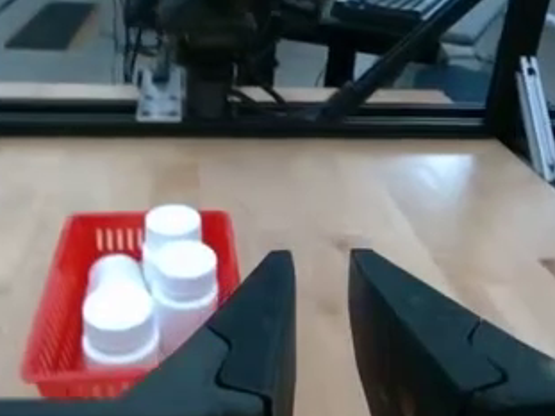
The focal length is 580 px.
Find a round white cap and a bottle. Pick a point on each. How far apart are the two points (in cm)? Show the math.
Round white cap: pixel (118, 306), depth ≈ 30.3 cm
Bottle: pixel (184, 288), depth ≈ 32.2 cm
Gap in the image plane ≈ 3.3 cm
Depth gap = 32.2 - 30.3 = 1.9 cm
Total distance = √(gap in the image plane² + depth gap²) = √(3.3² + 1.9²) = 3.8 cm
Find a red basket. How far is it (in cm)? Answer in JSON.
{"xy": [99, 234], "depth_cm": 40.3}
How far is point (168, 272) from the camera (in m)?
0.325
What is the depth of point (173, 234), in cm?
35.6
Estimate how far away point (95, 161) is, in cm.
60.5
